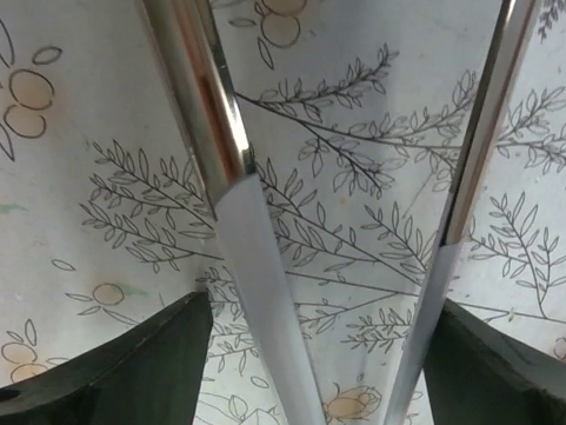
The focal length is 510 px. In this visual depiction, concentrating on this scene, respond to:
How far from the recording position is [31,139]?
0.125m

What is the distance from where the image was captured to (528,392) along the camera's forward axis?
71 millimetres

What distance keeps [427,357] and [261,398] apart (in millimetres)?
65

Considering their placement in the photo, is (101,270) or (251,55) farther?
(101,270)

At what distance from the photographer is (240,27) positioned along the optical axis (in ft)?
0.380

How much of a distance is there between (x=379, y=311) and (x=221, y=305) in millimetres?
49

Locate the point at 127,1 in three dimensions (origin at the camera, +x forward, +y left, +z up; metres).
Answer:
(0.112, 0.033, 0.045)

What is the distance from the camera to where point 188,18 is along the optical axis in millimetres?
111

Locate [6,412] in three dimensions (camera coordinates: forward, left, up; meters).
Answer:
(0.062, 0.034, -0.024)

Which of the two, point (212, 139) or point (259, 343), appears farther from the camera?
point (259, 343)

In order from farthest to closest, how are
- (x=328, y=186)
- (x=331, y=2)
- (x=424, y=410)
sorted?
1. (x=424, y=410)
2. (x=328, y=186)
3. (x=331, y=2)

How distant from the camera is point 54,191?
132 millimetres

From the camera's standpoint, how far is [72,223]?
0.448ft

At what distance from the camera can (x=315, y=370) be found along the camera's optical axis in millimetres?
167

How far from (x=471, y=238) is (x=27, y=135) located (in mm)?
120

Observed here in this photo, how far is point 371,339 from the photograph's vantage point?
0.530 ft

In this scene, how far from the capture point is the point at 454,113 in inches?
5.01

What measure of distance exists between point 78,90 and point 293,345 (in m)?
0.092

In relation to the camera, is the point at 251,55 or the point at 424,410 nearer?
the point at 251,55

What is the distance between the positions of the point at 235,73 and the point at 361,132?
34 millimetres

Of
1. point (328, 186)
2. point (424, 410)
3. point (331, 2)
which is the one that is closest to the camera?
point (331, 2)

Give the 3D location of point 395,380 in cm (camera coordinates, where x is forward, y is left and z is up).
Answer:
(15.7, -3.6, -5.3)

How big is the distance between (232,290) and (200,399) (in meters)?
0.047
